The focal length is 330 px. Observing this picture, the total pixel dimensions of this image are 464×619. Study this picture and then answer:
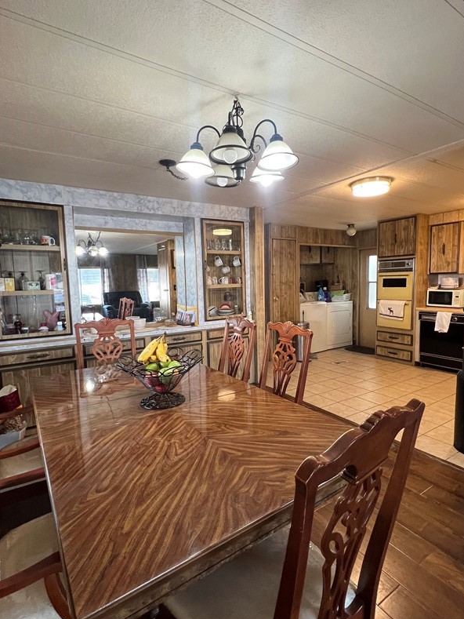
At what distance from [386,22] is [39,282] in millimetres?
3454

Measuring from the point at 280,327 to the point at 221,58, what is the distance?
4.90ft

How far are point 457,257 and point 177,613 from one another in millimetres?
5500

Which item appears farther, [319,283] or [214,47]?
[319,283]

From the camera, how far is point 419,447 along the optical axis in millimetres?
2683

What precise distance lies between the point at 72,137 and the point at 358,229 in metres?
5.58

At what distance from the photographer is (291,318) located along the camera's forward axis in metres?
5.67

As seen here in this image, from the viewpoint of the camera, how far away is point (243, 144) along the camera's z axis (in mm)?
1500

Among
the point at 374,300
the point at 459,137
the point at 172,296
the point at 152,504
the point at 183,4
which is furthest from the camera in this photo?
the point at 374,300

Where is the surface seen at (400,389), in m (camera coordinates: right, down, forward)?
(2.10, 1.00, 4.07)

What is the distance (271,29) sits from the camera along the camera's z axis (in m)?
1.29

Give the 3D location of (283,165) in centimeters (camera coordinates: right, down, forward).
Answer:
(25, -69, 160)

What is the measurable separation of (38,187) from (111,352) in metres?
1.81

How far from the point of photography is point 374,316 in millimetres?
6527

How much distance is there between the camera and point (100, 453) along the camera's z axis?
124 cm

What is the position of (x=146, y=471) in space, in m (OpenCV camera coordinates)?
(-0.29, 0.55, 1.11)

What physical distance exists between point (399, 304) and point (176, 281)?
3609mm

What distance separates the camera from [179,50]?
1.40 metres

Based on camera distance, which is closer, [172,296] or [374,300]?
[172,296]

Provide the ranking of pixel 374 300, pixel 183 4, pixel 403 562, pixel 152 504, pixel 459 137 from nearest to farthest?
pixel 152 504, pixel 183 4, pixel 403 562, pixel 459 137, pixel 374 300

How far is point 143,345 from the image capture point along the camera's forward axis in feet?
12.6

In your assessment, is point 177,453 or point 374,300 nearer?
point 177,453

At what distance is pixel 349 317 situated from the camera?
6.71 m
